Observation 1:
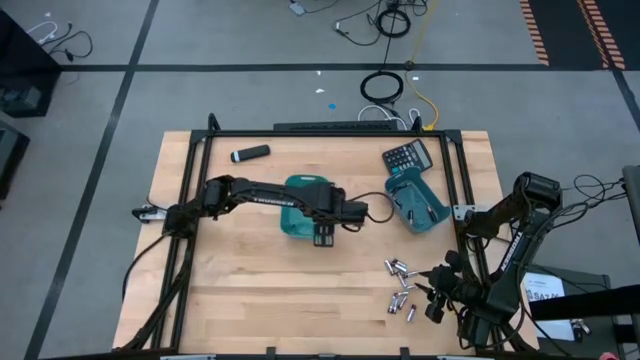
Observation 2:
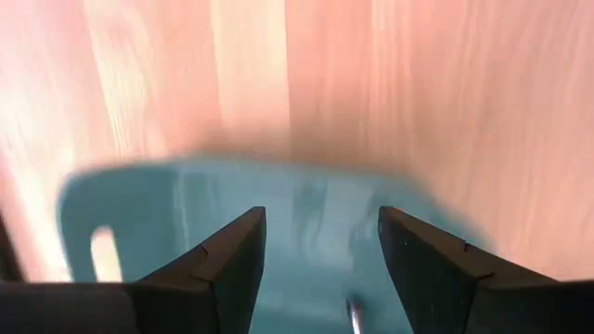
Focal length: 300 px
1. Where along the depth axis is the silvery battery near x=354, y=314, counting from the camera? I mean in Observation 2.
Around 22.2 centimeters
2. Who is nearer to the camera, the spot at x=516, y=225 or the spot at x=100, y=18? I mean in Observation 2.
The spot at x=516, y=225
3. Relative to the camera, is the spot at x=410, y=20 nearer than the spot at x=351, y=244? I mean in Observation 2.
Yes
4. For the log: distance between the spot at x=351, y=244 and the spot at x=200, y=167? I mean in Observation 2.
Around 11.9 centimeters
